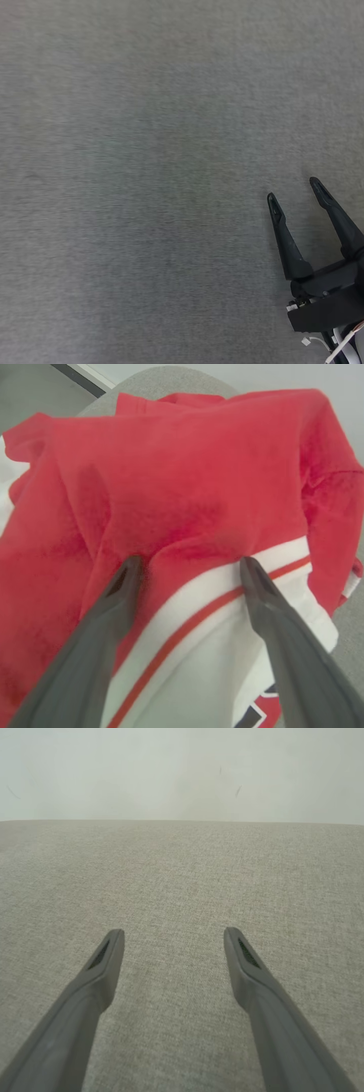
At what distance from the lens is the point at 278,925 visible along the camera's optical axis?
142mm

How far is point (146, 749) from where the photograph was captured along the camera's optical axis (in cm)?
48.7

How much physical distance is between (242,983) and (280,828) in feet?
0.766

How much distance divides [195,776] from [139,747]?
0.394 ft

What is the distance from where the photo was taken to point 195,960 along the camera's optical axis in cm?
13.0

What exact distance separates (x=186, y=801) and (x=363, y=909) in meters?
0.439

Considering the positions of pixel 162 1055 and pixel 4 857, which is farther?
pixel 4 857

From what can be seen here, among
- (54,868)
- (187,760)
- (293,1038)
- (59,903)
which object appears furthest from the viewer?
(187,760)

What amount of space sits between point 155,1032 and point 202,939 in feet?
0.187

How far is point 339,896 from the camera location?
15.8 cm

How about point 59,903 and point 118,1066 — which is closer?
point 118,1066

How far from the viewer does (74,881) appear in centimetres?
20.8

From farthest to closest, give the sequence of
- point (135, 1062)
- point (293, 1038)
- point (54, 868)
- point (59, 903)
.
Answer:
point (54, 868), point (59, 903), point (135, 1062), point (293, 1038)

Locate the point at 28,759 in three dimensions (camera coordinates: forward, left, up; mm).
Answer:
(580, 351, 344)

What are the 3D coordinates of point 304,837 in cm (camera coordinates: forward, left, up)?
(24.2, -11.8, 6.9)

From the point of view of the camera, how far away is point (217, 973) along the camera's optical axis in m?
0.122

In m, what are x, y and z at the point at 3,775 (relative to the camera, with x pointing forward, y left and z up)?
(0.626, 0.445, 0.336)

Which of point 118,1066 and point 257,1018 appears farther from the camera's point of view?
point 118,1066

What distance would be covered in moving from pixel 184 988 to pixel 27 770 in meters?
0.706

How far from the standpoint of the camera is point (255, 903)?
16.0 cm

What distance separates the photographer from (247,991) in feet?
0.266

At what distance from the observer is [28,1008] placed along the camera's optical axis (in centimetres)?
12.1
